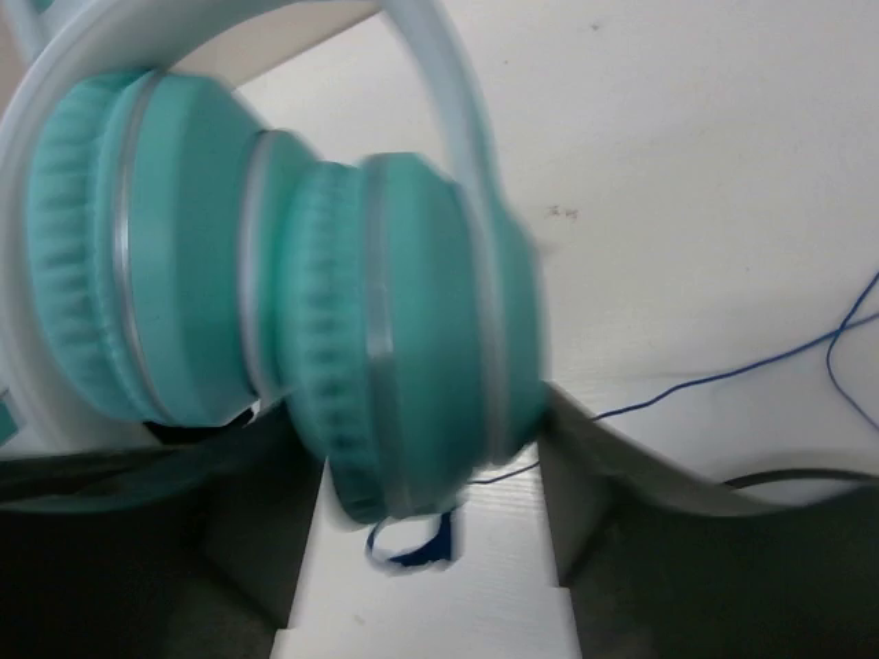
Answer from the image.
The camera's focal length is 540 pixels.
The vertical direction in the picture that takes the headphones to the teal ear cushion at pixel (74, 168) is up.
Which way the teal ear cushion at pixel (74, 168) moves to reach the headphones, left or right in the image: right.
